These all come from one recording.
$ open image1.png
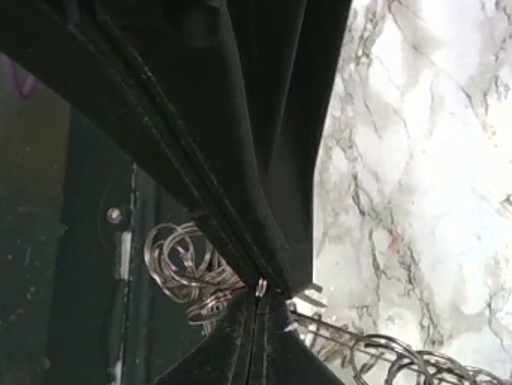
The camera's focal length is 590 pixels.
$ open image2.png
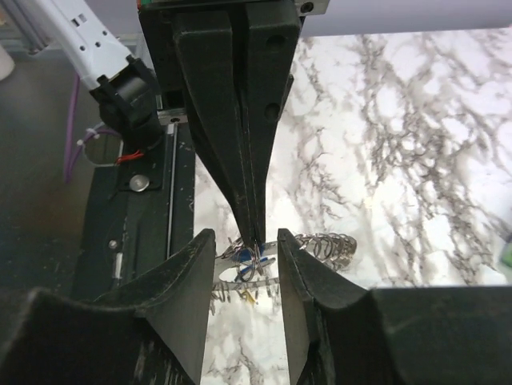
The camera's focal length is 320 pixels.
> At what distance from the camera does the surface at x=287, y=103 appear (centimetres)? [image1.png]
14.0
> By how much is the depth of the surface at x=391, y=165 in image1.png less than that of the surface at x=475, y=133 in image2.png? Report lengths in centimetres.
14.5
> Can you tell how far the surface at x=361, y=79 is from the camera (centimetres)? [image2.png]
60.1
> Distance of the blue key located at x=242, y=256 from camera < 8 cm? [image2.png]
no
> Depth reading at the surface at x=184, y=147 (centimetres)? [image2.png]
53.1
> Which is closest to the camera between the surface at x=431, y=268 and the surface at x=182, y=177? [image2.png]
surface at x=431, y=268
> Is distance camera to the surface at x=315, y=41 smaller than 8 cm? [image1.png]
no
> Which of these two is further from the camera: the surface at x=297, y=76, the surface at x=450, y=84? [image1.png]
surface at x=450, y=84
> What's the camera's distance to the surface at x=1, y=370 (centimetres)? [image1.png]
43.7
